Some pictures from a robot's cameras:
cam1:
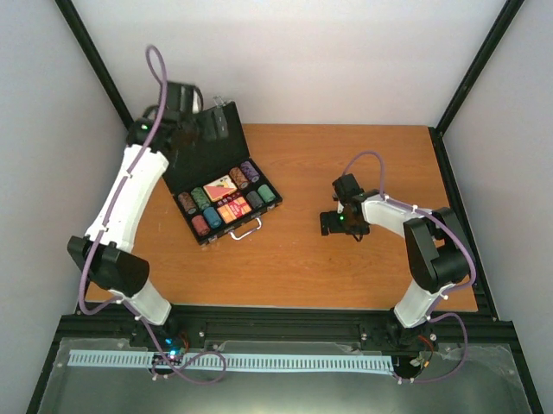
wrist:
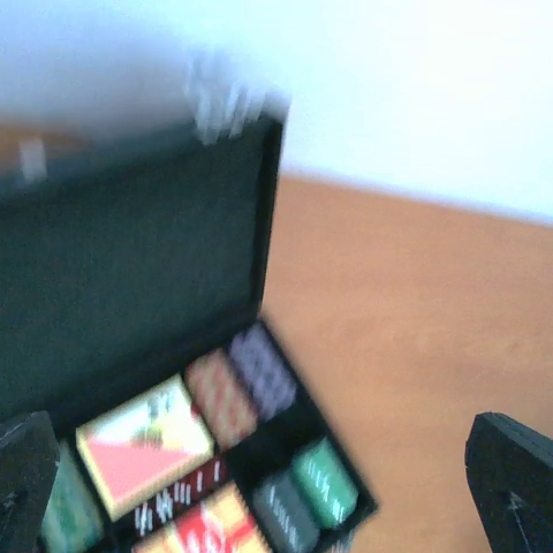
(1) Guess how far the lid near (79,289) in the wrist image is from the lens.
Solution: About 10.6 inches.
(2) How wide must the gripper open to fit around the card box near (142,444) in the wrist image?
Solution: I'd say 3.7 inches.
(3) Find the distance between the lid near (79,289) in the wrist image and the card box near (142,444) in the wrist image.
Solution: Just about 6.0 inches.
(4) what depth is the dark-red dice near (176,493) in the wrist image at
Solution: The camera is 13.8 inches from the dark-red dice near (176,493) in the wrist image.
